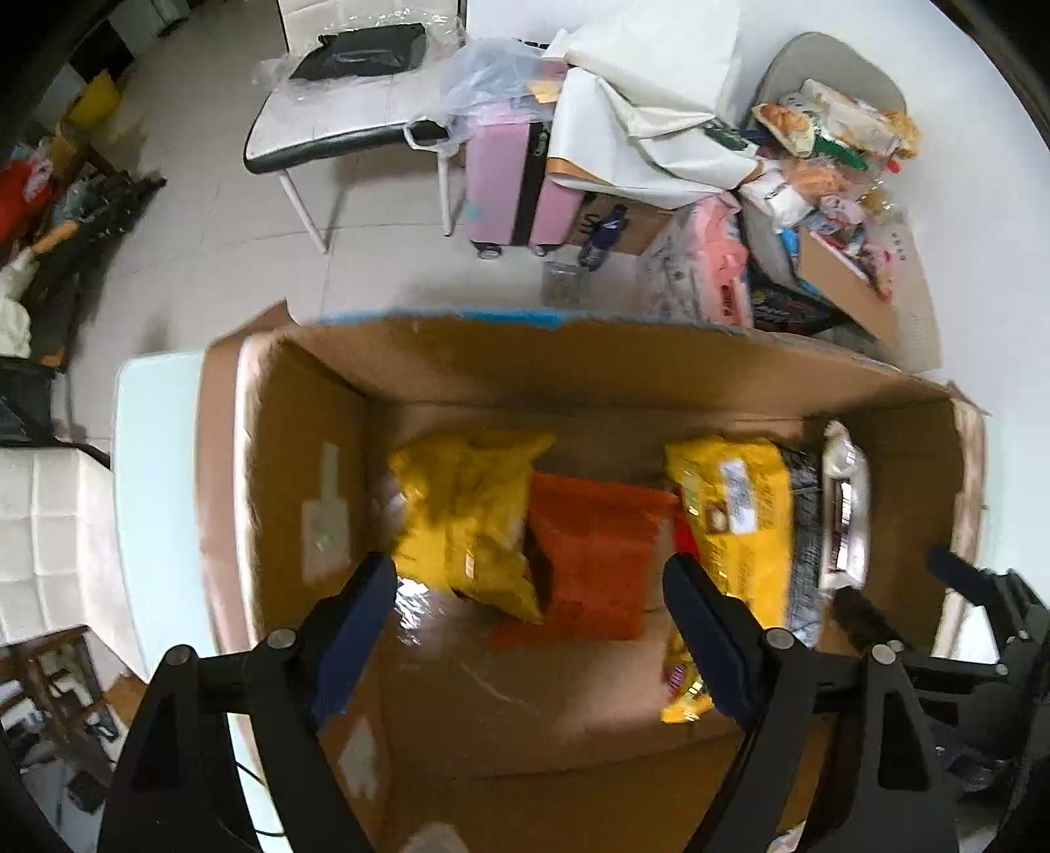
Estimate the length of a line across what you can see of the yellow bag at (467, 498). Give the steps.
Actual size ≈ 6.9 cm
Endpoints: (462, 593), (472, 432)
Apparent size = √((472 - 462)² + (593 - 432)²) = 161 px
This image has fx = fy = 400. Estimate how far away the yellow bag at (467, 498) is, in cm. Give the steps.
Distance from the camera = focal length × actual size / apparent size = 400 × 6.9 / 161 = 17.1 cm
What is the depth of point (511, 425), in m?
0.199
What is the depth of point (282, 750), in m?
0.041
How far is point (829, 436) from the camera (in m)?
0.186
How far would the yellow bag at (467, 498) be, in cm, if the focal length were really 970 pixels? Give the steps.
Distance from the camera = focal length × actual size / apparent size = 970 × 6.9 / 161 = 41.6 cm
